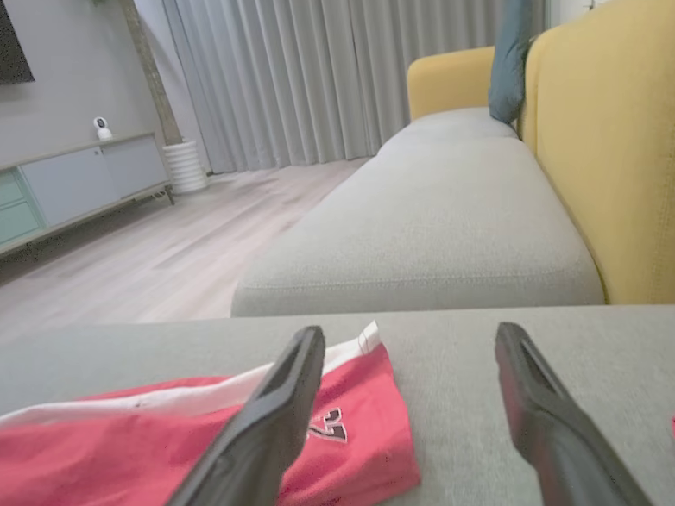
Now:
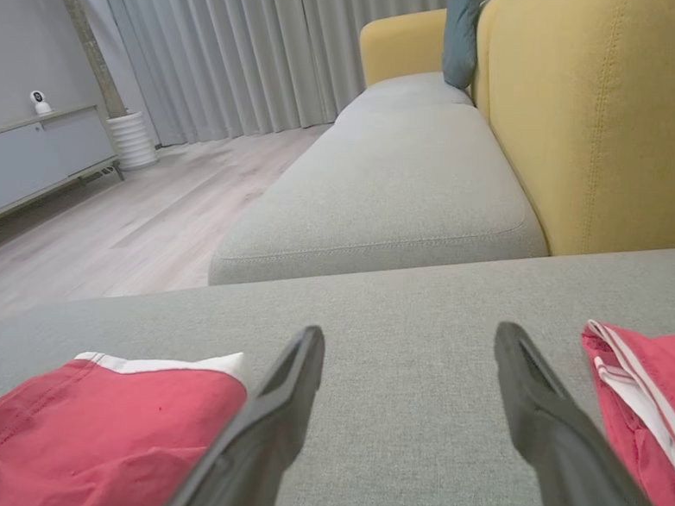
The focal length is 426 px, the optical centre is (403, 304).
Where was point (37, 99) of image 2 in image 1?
[100, 125]
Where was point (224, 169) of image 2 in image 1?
[268, 197]
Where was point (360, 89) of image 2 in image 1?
[405, 123]
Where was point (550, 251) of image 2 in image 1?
[608, 297]
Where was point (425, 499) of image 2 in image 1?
out of view
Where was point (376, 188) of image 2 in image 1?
[414, 219]
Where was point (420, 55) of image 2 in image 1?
[466, 90]
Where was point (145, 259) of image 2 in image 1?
[182, 281]
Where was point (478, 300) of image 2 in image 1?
hidden
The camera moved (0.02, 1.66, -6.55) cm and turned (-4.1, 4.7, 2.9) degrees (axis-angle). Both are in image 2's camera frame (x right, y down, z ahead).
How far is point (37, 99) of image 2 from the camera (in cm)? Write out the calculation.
In image 1: (100, 125)
Lens distortion: too large to triangulate
Estimated depth ≈ 253.8 cm
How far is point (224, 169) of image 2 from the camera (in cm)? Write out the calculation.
In image 1: (268, 197)
Lens distortion: small
With the camera's turn undone = (268, 197) rotated by (4.1, -4.7, -2.9) degrees = (219, 168)
Disparity in x = 219 − 224 = -5 px, too small to triangulate
Estimated depth ≈ 274.4 cm
